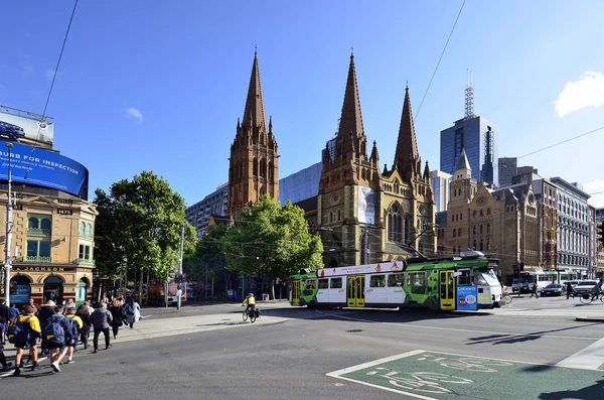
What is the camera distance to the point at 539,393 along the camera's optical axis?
7.45m

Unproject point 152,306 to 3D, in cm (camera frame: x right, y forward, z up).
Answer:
(-1449, 4278, -1034)

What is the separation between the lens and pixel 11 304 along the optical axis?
101ft

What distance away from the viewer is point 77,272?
3541 cm

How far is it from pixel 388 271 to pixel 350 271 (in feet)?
10.9

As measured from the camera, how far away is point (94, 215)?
38.6 meters

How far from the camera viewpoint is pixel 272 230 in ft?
163

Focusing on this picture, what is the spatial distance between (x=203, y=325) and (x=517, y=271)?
106 feet

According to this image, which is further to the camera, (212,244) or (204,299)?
(212,244)

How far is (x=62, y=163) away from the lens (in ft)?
130

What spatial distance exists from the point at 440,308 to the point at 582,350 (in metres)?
11.9

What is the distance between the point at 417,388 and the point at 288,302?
120 ft

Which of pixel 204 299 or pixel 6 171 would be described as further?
pixel 204 299

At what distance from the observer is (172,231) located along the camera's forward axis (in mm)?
41438

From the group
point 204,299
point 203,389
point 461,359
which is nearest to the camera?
point 203,389

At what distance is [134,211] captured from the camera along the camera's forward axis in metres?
40.2

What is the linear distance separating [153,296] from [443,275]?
112ft

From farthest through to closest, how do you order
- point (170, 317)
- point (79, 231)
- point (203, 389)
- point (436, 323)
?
point (79, 231) > point (170, 317) > point (436, 323) > point (203, 389)

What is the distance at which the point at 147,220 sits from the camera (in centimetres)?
4091

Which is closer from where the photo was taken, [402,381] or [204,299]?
[402,381]

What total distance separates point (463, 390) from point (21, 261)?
34.5 meters

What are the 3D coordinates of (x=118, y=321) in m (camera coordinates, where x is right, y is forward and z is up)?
(-6.76, 16.25, -4.48)

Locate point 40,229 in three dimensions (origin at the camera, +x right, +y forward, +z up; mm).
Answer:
(-20251, 34219, -2263)
